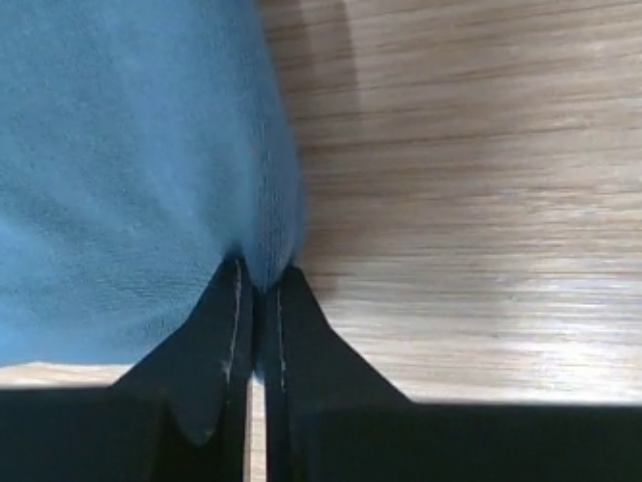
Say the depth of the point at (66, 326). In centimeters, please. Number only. 17.1
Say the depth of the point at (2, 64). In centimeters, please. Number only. 13.1
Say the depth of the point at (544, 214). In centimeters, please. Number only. 12.5
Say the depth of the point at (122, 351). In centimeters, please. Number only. 17.1
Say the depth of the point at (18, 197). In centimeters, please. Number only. 14.8
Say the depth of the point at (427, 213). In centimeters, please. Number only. 13.2
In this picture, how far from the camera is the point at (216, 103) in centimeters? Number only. 12.5
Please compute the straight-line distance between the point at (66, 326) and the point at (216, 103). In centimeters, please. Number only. 7.5
